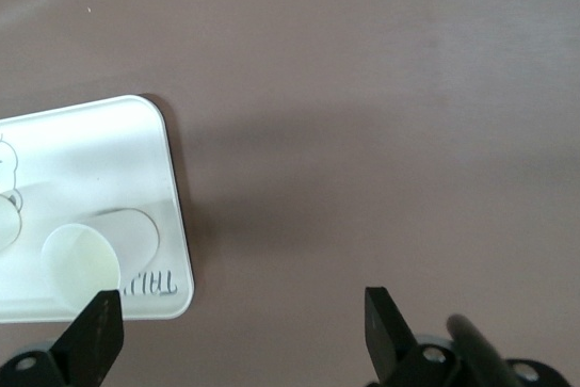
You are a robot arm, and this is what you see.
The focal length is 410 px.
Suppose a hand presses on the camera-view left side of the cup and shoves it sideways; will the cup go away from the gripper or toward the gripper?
toward the gripper
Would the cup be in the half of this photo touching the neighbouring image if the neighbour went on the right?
no
